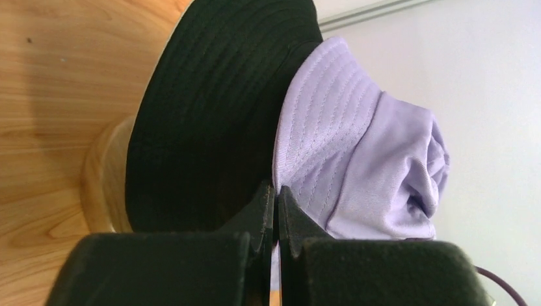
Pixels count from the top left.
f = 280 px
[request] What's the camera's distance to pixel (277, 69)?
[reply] 16.1 centimetres.
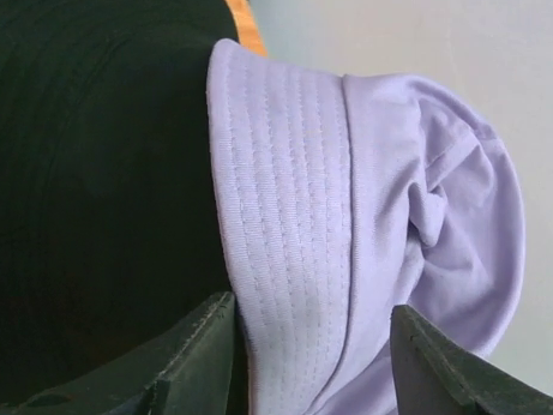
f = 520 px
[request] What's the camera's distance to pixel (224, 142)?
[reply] 16.6 centimetres.
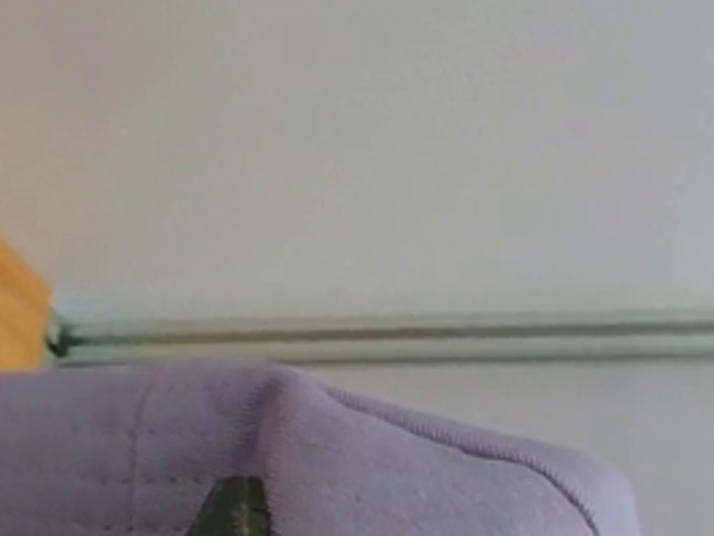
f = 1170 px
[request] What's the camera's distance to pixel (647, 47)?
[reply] 57.7 centimetres.
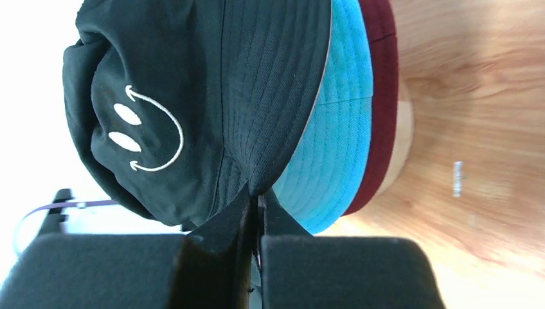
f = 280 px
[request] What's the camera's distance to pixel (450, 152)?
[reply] 20.1 centimetres.
